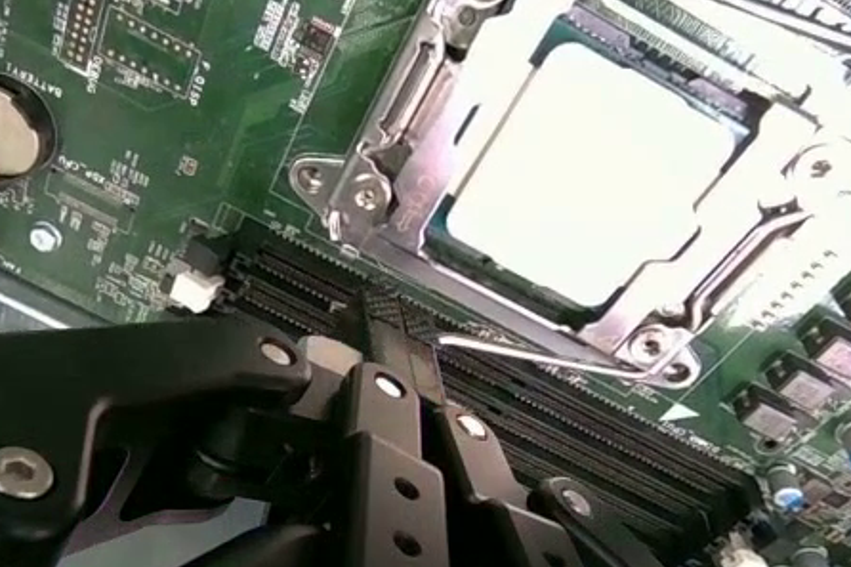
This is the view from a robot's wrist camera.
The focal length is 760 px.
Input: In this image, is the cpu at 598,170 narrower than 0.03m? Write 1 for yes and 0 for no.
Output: 0
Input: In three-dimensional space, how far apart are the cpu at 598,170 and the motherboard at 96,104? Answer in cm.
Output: approximately 10.4cm
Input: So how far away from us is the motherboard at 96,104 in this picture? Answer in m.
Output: approximately 0.162m
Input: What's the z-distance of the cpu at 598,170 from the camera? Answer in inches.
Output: approximately 5.6in
